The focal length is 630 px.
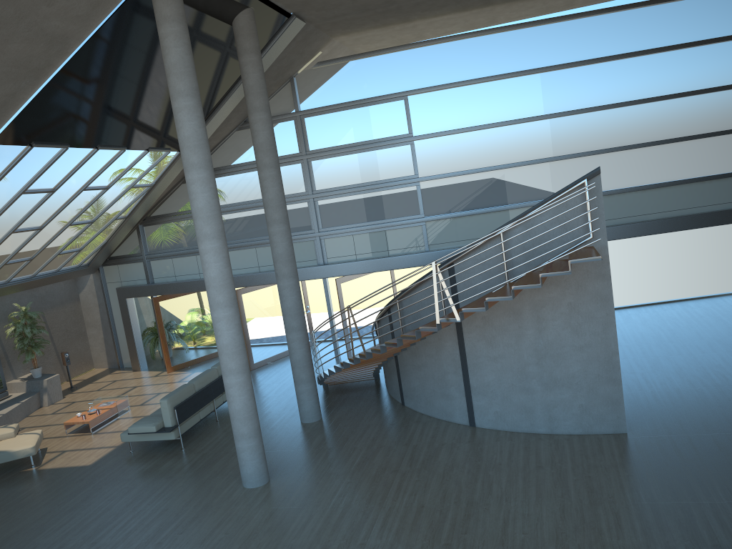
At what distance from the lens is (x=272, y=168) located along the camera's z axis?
10424 mm

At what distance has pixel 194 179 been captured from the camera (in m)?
8.21

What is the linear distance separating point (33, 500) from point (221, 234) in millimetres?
5080

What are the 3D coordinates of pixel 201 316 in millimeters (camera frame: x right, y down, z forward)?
(-4356, 1110, 16832)

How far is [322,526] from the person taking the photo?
745 cm

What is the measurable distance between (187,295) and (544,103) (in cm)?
992

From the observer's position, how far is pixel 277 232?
1054 cm

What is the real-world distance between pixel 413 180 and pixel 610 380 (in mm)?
6736

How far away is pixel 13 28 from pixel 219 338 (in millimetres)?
4396

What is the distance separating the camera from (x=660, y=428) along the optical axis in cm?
866

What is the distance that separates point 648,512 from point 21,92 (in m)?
9.16

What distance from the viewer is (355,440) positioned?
32.4ft

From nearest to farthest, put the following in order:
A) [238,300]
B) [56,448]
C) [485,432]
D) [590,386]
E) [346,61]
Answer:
1. [590,386]
2. [485,432]
3. [56,448]
4. [346,61]
5. [238,300]

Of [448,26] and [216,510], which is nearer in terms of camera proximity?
[216,510]

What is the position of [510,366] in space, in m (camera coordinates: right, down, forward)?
(2.08, 1.32, 9.11)

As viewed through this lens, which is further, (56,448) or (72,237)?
(72,237)

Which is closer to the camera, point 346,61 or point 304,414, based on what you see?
point 304,414

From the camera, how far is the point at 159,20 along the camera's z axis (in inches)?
314

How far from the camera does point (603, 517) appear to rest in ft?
22.2

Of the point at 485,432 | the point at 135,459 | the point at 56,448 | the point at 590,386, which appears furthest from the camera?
the point at 56,448

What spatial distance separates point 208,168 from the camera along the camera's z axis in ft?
27.1

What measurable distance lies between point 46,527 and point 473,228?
9631 millimetres

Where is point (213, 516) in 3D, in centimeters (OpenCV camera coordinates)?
(-195, 310, 811)
